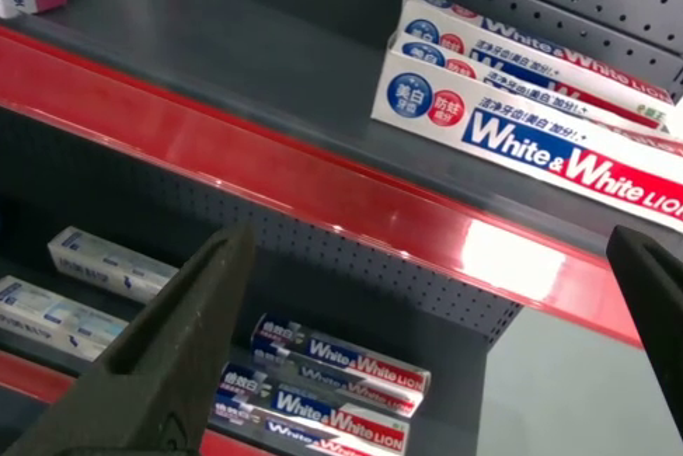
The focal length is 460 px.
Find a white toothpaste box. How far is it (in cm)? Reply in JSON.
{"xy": [90, 258], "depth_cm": 56.9}
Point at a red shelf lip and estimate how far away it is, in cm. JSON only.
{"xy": [16, 70], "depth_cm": 24.6}
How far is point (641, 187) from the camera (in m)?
0.28
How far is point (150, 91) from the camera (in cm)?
24.5
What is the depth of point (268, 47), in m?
0.31
